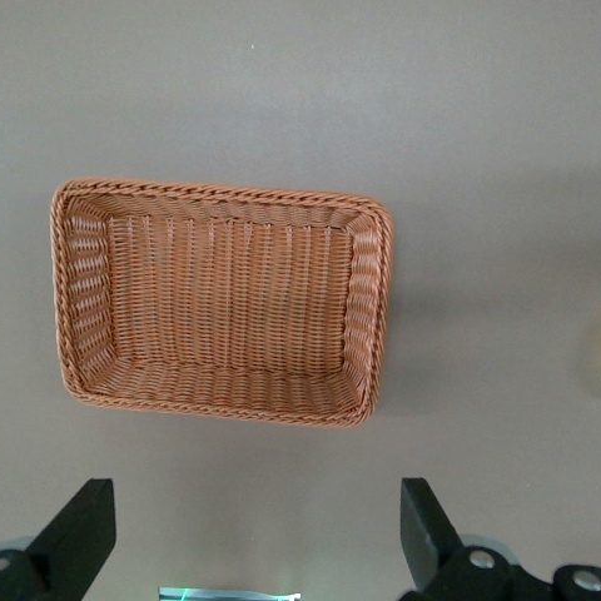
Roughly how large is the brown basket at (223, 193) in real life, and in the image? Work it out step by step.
Actual size ≈ 33.2 cm
Opposite edges: (54, 291), (386, 312)
Apparent size = √((386 − 54)² + (312 − 291)²) = 333 px
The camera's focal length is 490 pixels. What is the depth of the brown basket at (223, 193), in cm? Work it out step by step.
Depth = focal length × actual size / apparent size = 490 × 33.2 / 333 = 48.9 cm
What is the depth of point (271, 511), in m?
0.618
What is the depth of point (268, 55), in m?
0.489
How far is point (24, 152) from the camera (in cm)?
52.7
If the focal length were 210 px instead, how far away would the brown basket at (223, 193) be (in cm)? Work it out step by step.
Depth = focal length × actual size / apparent size = 210 × 33.2 / 333 = 20.9 cm
